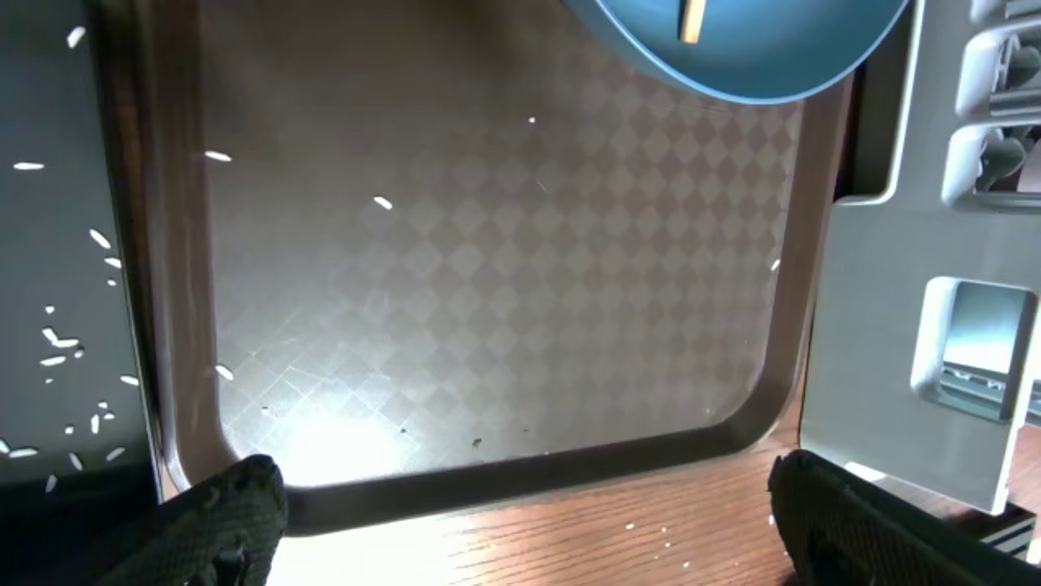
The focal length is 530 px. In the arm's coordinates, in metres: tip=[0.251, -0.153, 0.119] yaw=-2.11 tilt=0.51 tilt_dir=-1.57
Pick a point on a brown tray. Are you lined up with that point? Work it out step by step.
Brown tray: pixel (511, 339)
Where the gripper would land: (384, 320)
Offset right in the picture ~ 0.053 m
Offset up in the picture ~ -0.013 m
Picture right, in the arm's axes = (cos(yaw), sin(yaw)) = (cos(-2.11), sin(-2.11)) = (-0.513, -0.858)
Picture up, in the arm's axes = (-sin(yaw), cos(yaw)) = (0.858, -0.513)
Move = offset right * picture right + offset up * picture up = 0.053 * (-0.513, -0.858) + (-0.013) * (0.858, -0.513) = (-0.038, -0.039) m
Target = tip + move = (0.251, -0.153) + (-0.038, -0.039) = (0.213, -0.192) m
Length of the move = sqrt((-0.038)**2 + (-0.039)**2) = 0.054 m
Lined up (within 0.02 m)? 0.054 >= 0.02, so no
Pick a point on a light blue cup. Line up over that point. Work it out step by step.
Light blue cup: pixel (778, 48)
Where the gripper would land: (384, 320)
Offset right in the picture ~ 0.171 m
Offset up in the picture ~ 0.113 m
Picture right, in the arm's axes = (cos(yaw), sin(yaw)) = (cos(-2.11), sin(-2.11)) = (-0.513, -0.858)
Picture up, in the arm's axes = (-sin(yaw), cos(yaw)) = (0.858, -0.513)
Move = offset right * picture right + offset up * picture up = 0.171 * (-0.513, -0.858) + 0.113 * (0.858, -0.513) = (0.009, -0.205) m
Target = tip + move = (0.251, -0.153) + (0.009, -0.205) = (0.260, -0.358) m
Length of the move = sqrt(0.009**2 + (-0.205)**2) = 0.205 m
Already lined up (within 0.02 m)? 0.205 >= 0.02, so no
